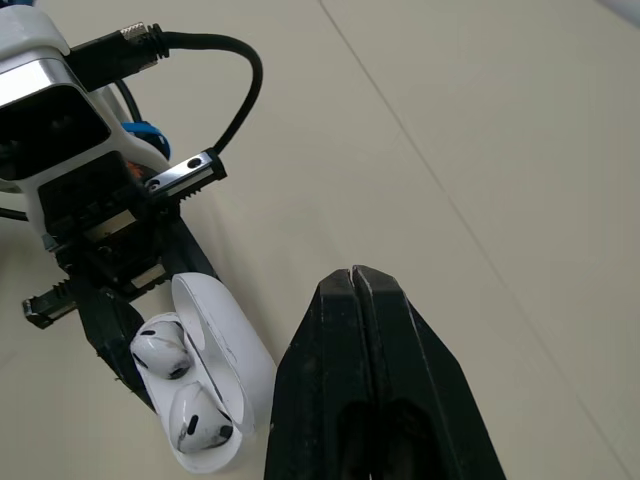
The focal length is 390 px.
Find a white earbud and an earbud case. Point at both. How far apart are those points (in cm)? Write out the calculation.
White earbud: pixel (198, 427), depth ≈ 9.7 cm
Earbud case: pixel (234, 365), depth ≈ 9.6 cm
Difference across the image ≈ 1.8 cm
Depth difference = 9.7 - 9.6 = 0.1 cm
Straight-line distance = sqrt(difference across the image^2 + depth difference^2) = sqrt(1.8^2 + 0.1^2) = 1.8 cm
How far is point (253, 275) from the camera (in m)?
0.294
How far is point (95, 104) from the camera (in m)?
0.131
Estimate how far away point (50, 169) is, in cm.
13.8
